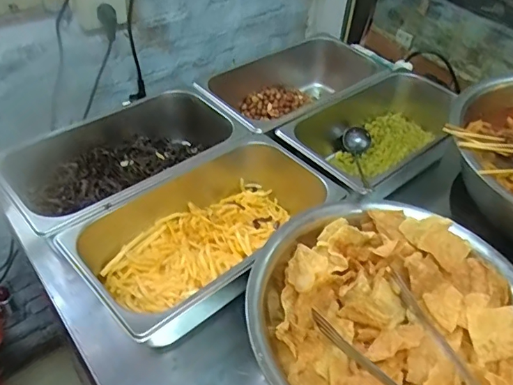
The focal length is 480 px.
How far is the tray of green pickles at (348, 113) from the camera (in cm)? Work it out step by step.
Endpoints: (318, 166), (456, 93)
True size ≈ 25.7 cm
Size in the image = √((456 - 318)² + (166 - 93)²) = 156 px
Distance = focal length × true size / size in the image = 480 × 25.7 / 156 = 79.1 cm
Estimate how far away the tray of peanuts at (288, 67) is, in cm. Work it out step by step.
Endpoints: (194, 87), (389, 68)
True size ≈ 35.1 cm
Size in the image = √((389 - 194)² + (87 - 68)²) = 196 px
Distance = focal length × true size / size in the image = 480 × 35.1 / 196 = 86.0 cm
